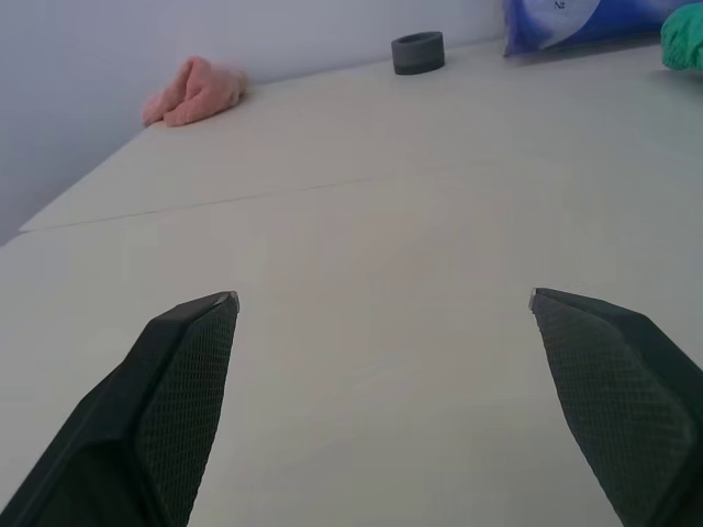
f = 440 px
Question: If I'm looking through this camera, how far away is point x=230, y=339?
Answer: around 9.8 centimeters

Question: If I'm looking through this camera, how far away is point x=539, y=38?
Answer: around 44.3 centimeters

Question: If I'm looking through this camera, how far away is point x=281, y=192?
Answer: around 32.4 centimeters

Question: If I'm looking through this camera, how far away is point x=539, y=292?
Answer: around 9.9 centimeters

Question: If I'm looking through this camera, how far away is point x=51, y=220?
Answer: around 39.2 centimeters

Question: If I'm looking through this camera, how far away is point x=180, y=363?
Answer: around 6.9 centimeters

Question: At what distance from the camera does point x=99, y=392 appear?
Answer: around 6.2 centimeters

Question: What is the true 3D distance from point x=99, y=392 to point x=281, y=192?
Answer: around 27.2 centimeters

